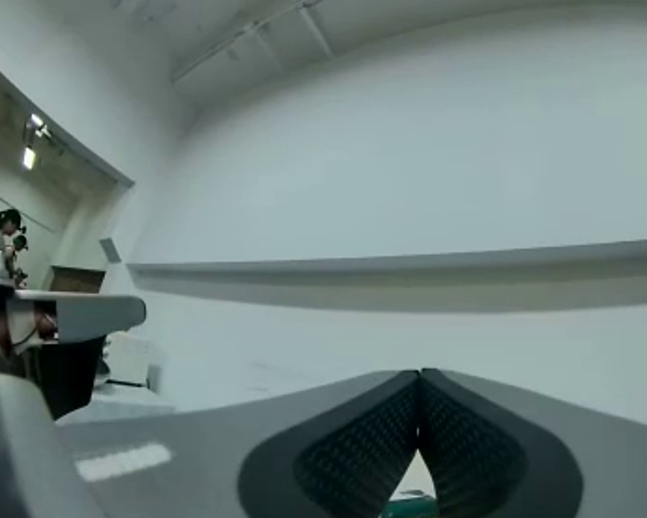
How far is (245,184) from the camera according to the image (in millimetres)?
1545

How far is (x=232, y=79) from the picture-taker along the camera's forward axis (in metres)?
2.25

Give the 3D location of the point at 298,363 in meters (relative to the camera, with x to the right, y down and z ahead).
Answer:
(-0.108, 0.403, 1.110)

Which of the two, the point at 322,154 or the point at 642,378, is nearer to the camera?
the point at 642,378

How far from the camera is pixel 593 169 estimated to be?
1.855 ft

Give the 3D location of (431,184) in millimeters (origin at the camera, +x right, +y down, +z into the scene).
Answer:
(359, -257, 891)

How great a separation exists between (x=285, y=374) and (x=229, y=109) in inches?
85.13

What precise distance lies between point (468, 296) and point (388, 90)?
107.5 centimetres

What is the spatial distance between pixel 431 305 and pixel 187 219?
1531 millimetres

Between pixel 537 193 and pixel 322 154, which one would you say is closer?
pixel 537 193

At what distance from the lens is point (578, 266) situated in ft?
2.09

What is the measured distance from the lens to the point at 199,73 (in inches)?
89.35

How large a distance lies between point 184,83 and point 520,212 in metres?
2.99

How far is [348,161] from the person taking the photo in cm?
116.7

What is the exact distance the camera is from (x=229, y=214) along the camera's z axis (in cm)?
151.3

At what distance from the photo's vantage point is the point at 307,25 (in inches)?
61.18

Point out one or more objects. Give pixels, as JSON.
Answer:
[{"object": "tissue box", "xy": [406, 513]}]

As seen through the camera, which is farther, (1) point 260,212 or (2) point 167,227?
(2) point 167,227
